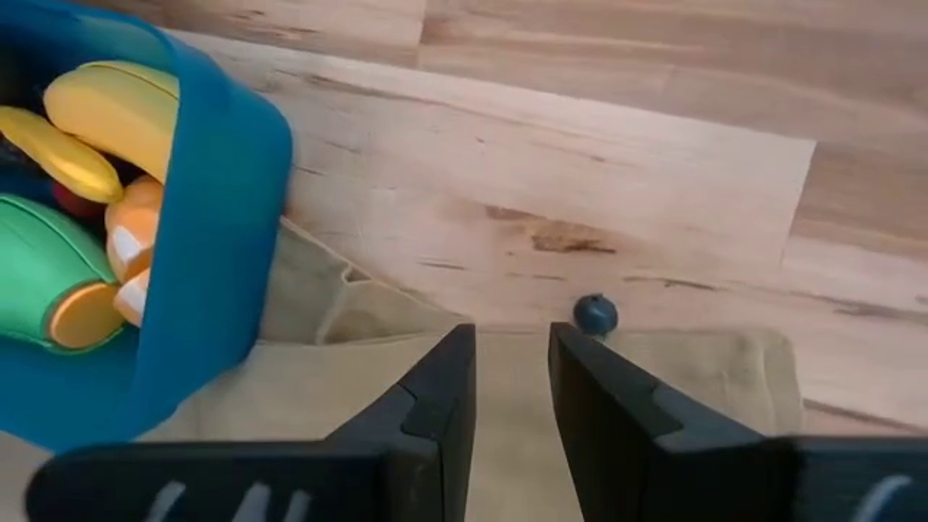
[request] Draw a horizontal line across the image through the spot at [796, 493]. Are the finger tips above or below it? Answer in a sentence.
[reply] The finger tips appear above the spot at [796, 493] in the image.
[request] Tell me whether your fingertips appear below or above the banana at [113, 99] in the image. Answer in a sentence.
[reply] In the image, the fingertips are below the banana at [113, 99].
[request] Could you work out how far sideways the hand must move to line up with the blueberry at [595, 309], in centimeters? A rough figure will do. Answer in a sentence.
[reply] Relative to the jaws, the side-to-side position of the blueberry at [595, 309] is 3cm right.
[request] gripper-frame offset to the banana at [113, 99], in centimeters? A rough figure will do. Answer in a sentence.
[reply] Using the gripper's own axes, the move from the fingertips to the banana at [113, 99] is 14cm left, 5cm up and 8cm forward.
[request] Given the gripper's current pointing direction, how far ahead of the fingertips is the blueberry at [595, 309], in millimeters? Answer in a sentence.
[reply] The gripper's remaining advance to be level with the blueberry at [595, 309] is 54mm.
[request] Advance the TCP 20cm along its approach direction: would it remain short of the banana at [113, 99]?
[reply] No.
